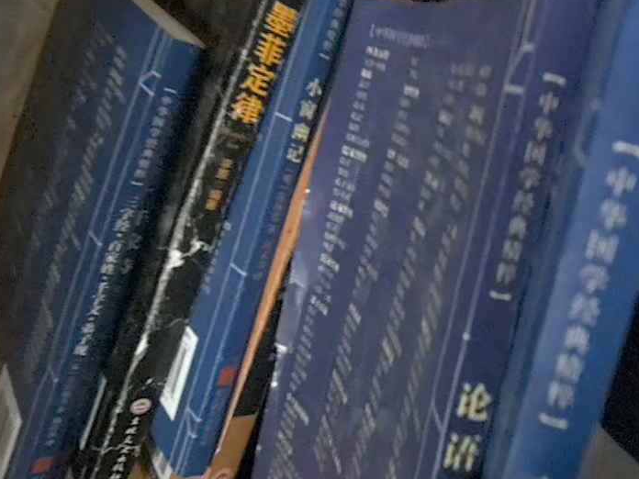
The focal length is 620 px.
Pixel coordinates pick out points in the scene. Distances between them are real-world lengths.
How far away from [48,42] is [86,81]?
67 mm

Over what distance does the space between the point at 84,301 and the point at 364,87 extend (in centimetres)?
12.4

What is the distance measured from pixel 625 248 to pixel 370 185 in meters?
0.088

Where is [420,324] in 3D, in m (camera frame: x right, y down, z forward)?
(0.019, 0.014, 0.110)

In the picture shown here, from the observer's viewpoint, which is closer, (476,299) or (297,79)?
(476,299)

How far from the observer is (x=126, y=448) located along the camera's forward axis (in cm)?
25.2

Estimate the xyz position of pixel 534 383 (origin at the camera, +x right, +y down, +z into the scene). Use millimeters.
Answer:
(26, 16, 71)

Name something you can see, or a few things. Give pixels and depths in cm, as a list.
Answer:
- outermost blue book [605, 218]: 6.4 cm

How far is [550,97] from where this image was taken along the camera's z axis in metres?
0.078

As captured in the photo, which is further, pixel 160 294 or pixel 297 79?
pixel 160 294

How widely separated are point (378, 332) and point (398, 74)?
0.054 metres

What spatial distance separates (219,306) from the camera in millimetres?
225

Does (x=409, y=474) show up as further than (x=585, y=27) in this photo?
Yes

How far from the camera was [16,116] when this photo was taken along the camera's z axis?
0.326 m

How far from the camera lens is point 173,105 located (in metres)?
0.213

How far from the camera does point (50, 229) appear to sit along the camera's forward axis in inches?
10.40

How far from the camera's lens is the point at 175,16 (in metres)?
0.251

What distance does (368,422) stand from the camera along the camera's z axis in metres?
0.129
